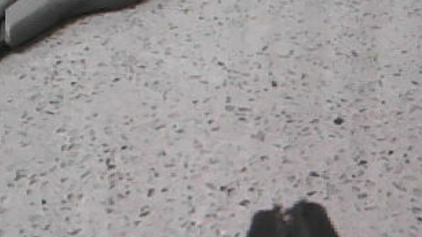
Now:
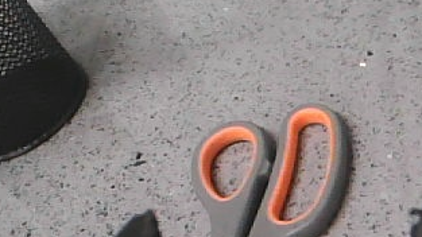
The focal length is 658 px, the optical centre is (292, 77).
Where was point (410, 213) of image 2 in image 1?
[228, 7]
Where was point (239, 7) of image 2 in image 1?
out of view
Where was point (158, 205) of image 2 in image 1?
out of view
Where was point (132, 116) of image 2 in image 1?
out of view
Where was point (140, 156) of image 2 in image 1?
out of view
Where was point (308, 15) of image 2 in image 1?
out of view
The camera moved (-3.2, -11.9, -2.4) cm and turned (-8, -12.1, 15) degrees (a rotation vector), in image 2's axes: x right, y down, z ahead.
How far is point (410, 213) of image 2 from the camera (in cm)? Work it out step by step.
Same point in image 1: (228, 7)
Lens distortion: small
With the camera's turn undone = (228, 7) rotated by (8, 12.1, -15) degrees = (338, -86)
Shift in y = -86 - 213 = -299 px
Pixels from centre = -86 - 77 = -163 px
Depth = (focal length * move down - pixels from centre * move ahead) / shift = (658 * (-11.9) - (-163) * (-2.4)) / (-299) = (-7830.2 - 391.2) / (-299) = -8221.4 / (-299) = 27.5 cm
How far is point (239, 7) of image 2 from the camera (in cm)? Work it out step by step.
Same point in image 1: out of view, so can't triangulate
Depth by eye ≈ 41.2 cm
